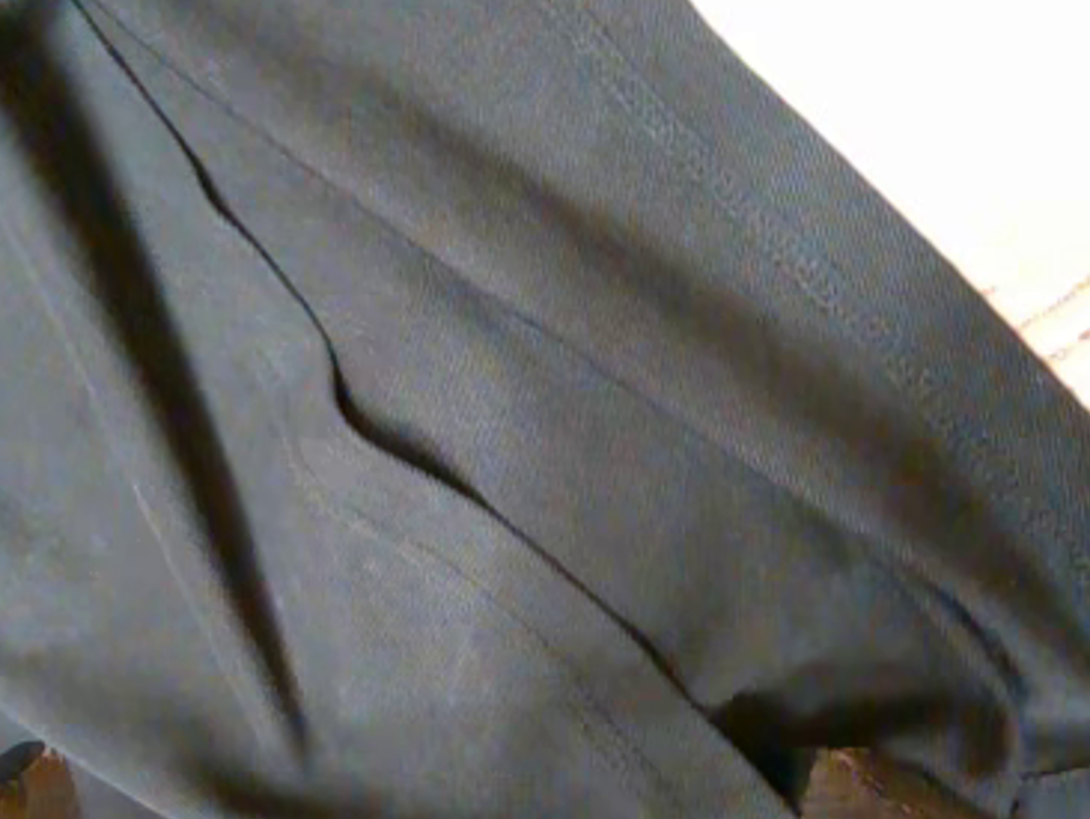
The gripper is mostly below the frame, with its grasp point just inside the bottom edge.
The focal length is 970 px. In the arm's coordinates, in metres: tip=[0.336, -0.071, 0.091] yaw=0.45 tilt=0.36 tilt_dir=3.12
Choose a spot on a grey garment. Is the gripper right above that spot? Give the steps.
Grey garment: pixel (239, 370)
Where the gripper would land: (604, 499)
Offset right in the picture: about -0.079 m
Offset up in the picture: about 0.019 m
Picture right, in the arm's axes = (cos(yaw), sin(yaw)) = (cos(0.45), sin(0.45)) = (0.900, 0.435)
Picture up, in the arm's axes = (-sin(yaw), cos(yaw)) = (-0.435, 0.900)
Move = offset right * picture right + offset up * picture up = -0.079 * (0.900, 0.435) + 0.019 * (-0.435, 0.900) = (-0.079, -0.017) m
New position = tip + move = (0.336, -0.071) + (-0.079, -0.017) = (0.257, -0.088) m
Distance to move = sqrt((-0.079)^2 + (-0.017)^2) = 0.081 m
Lined up (within 0.02 m)? 0.081 >= 0.02, so no
